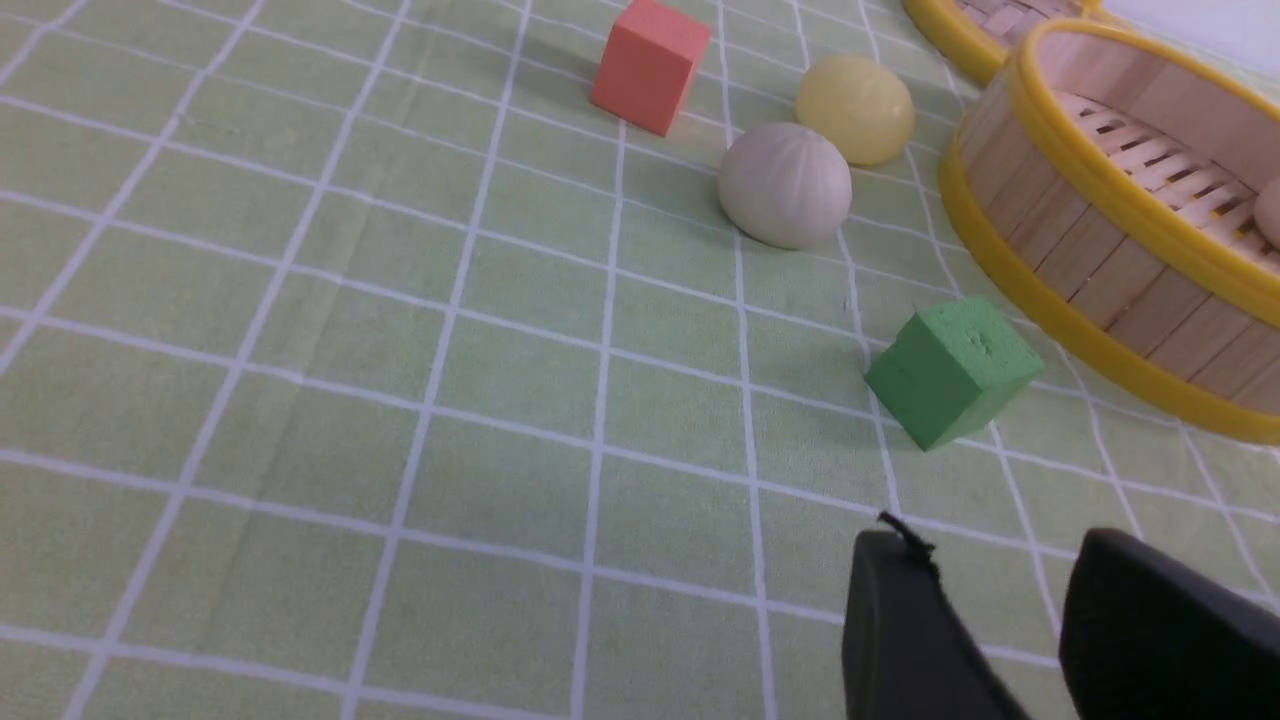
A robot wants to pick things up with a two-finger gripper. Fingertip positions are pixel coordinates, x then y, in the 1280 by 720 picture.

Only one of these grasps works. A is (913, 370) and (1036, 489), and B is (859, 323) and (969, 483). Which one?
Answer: B

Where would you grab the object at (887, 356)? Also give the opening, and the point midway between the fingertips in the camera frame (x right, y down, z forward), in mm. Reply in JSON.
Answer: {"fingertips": [[883, 334], [999, 448]], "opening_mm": 54, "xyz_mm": [100, 6, 308]}

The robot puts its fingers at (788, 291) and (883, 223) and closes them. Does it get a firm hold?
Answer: No

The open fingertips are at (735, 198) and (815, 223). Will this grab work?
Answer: No

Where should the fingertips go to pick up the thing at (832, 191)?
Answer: [[719, 152], [832, 260]]

